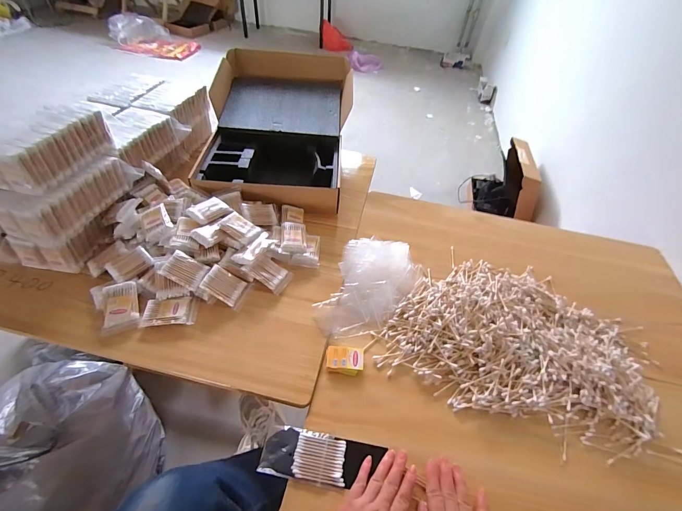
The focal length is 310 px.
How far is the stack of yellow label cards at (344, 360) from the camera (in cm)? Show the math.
Edges: (325, 360), (363, 360)
Real span ≈ 6.6 cm
Span in pixels = 363 − 325 = 38 px
Distance from the camera = focal length × real span / span in pixels = 310 × 6.6 / 38 = 53.8 cm
